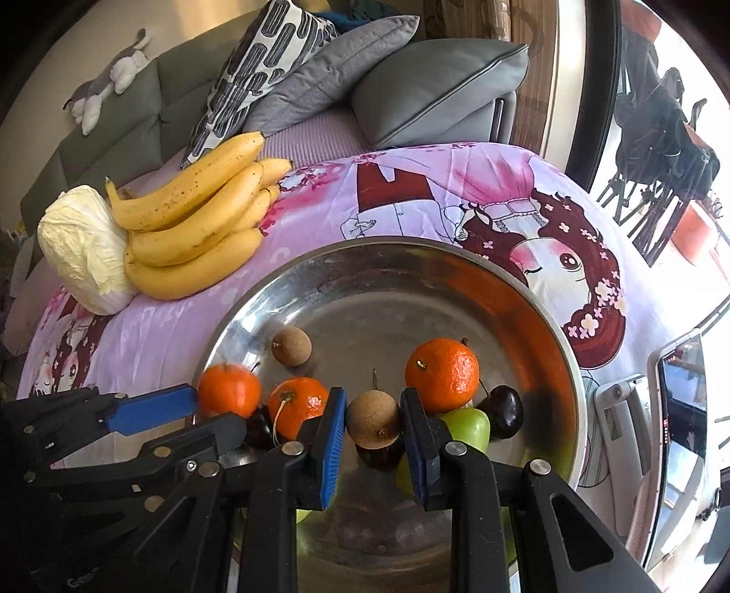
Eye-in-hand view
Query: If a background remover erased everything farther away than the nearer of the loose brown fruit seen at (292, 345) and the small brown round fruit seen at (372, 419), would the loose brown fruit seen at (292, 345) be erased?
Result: yes
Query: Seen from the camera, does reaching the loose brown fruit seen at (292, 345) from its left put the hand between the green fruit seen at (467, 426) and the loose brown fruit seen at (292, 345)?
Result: no
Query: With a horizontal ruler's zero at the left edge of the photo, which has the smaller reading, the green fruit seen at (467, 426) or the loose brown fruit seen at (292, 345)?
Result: the loose brown fruit
